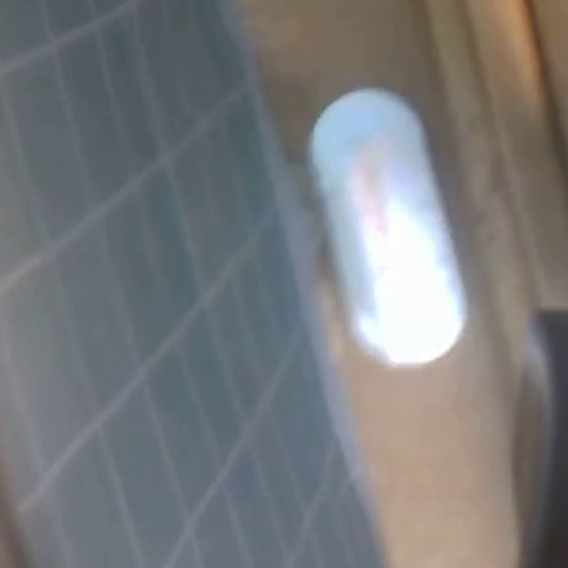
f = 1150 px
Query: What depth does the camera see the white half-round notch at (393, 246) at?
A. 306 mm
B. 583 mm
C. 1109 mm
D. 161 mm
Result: D
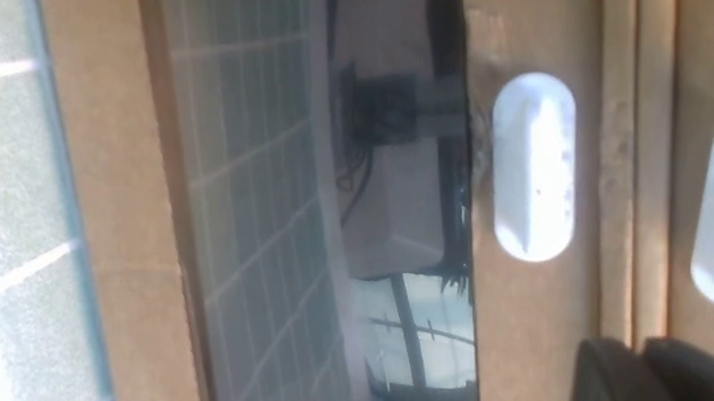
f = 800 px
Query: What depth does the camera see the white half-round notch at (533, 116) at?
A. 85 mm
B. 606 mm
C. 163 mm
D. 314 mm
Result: C
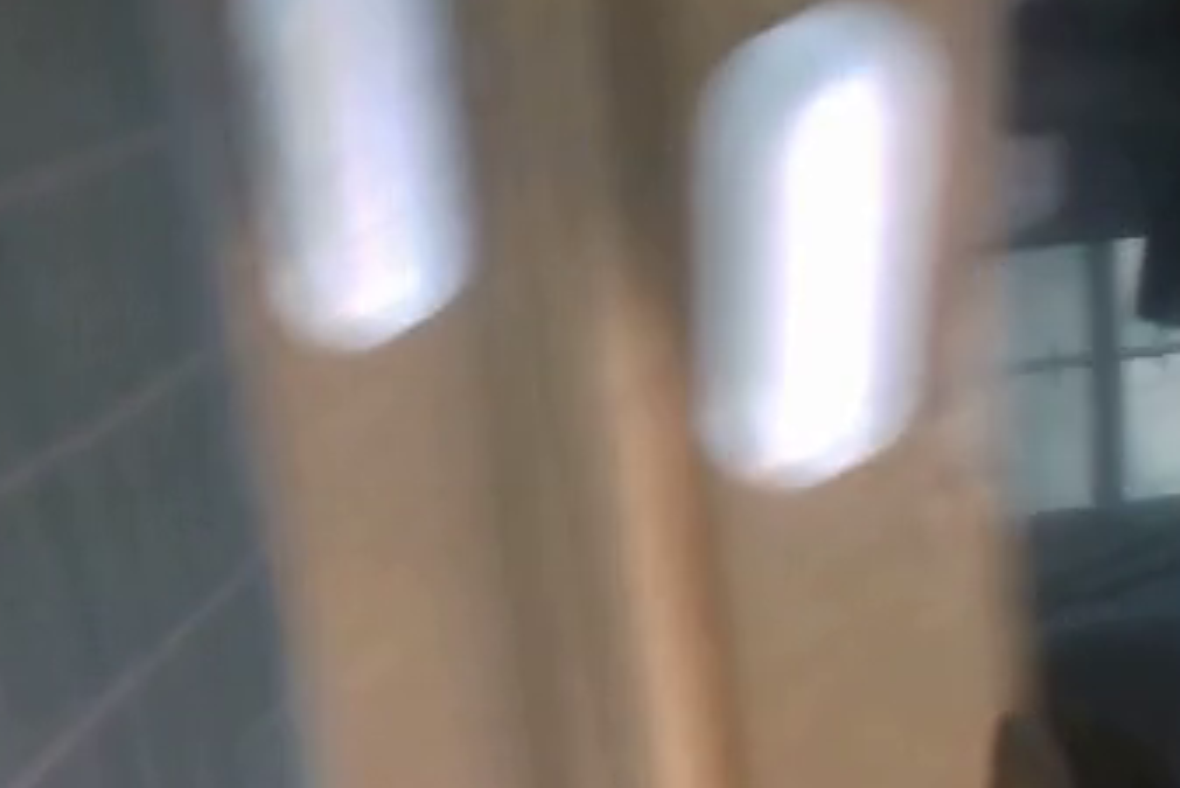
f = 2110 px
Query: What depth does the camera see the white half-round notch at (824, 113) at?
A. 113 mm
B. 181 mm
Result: B
